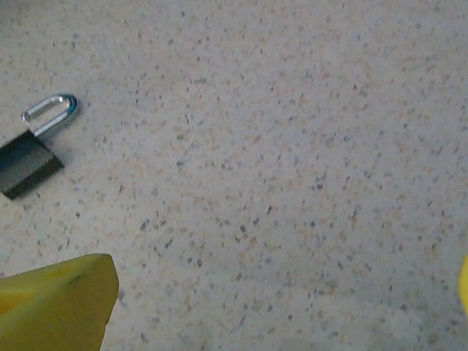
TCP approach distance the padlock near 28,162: 9 centimeters.
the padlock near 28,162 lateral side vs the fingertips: Left.
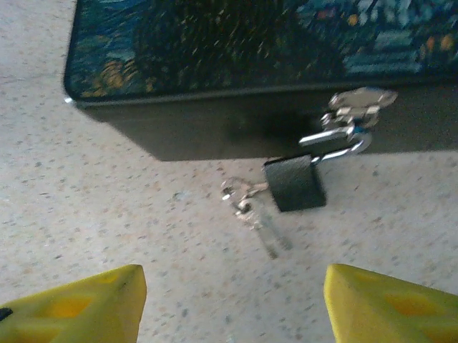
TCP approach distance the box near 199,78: 4 centimeters.
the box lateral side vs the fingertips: Left.
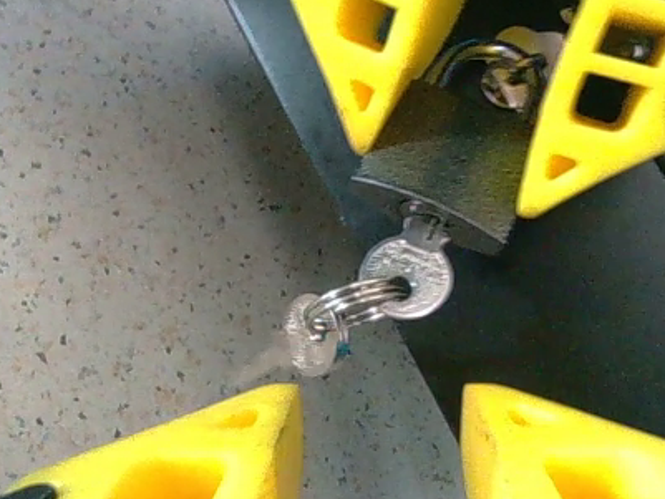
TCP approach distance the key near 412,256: 4 centimeters.
